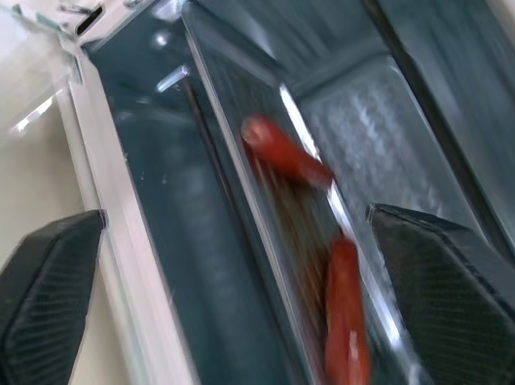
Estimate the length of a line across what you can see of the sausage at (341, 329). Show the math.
Physical span ≈ 1.9 cm
Endpoints: (327, 329), (364, 329)
Span in the image = 364 - 327 = 37 px
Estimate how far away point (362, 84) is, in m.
0.37
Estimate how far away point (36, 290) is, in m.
0.06
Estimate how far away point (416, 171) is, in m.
0.34
